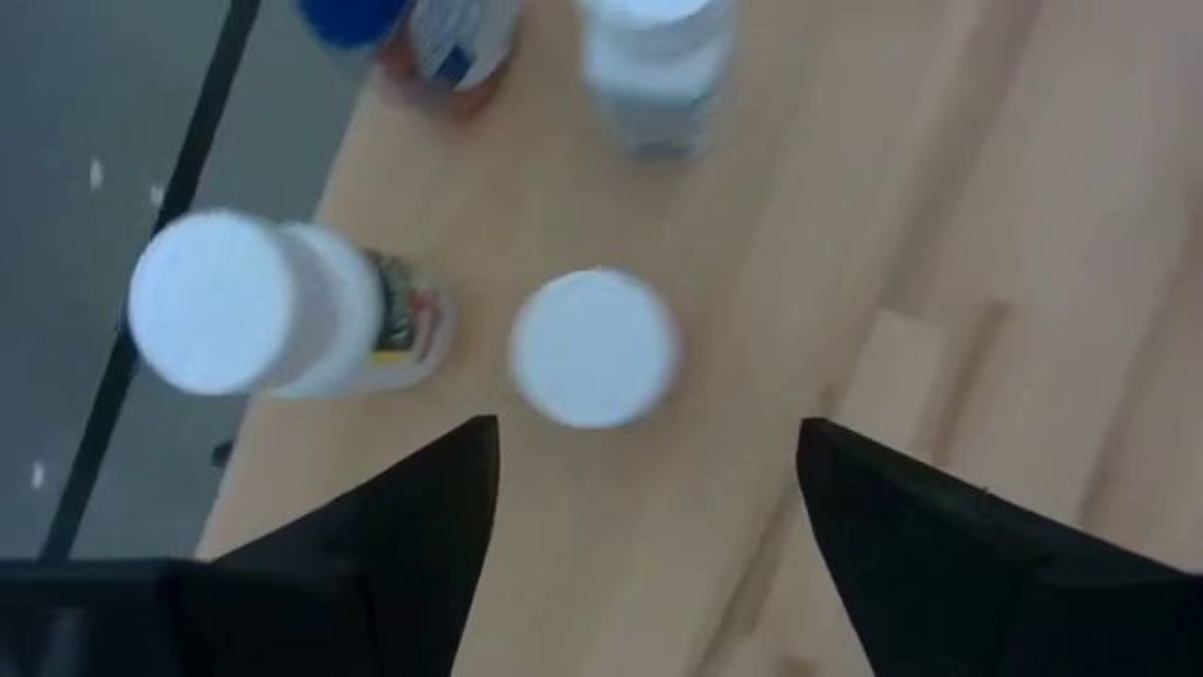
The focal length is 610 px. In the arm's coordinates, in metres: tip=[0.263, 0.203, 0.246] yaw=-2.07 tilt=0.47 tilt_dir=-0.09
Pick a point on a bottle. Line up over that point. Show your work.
Bottle: pixel (596, 348)
Spot straight below the gripper: (696, 423)
Gap right in the image ≈ -0.018 m
Gap up in the image ≈ 0.021 m
Image right, in the arm's axes = (cos(yaw), sin(yaw)) = (cos(-2.07), sin(-2.07)) = (-0.479, -0.878)
Image up, in the arm's axes = (-sin(yaw), cos(yaw)) = (0.878, -0.479)
Move = gap right × image right + gap up × image up = -0.018 × (-0.479, -0.878) + 0.021 × (0.878, -0.479) = (0.027, 0.006) m
Goal = tip + move = (0.263, 0.203) + (0.027, 0.006) = (0.290, 0.209) m
Length of the move = √(0.027² + 0.006²) = 0.028 m
Lined up before moving (within 0.02 m)? 0.028 ≥ 0.02, so no
